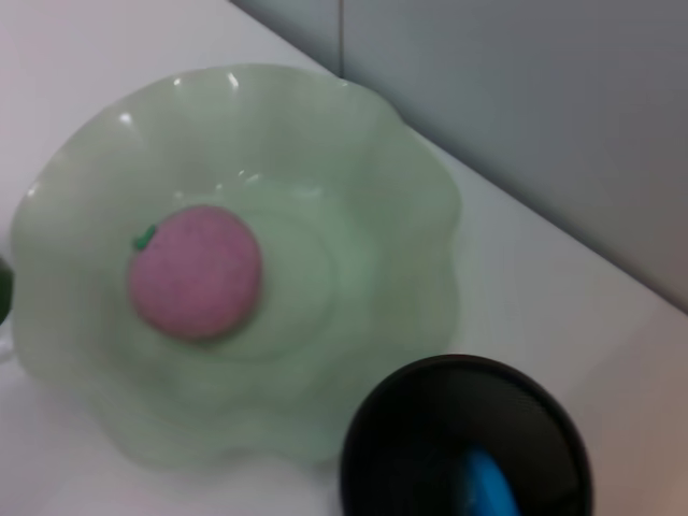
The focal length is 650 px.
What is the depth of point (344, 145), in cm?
36.0
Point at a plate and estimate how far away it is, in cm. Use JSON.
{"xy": [407, 195], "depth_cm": 33.9}
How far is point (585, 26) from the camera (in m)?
0.287
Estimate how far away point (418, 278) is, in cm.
32.6
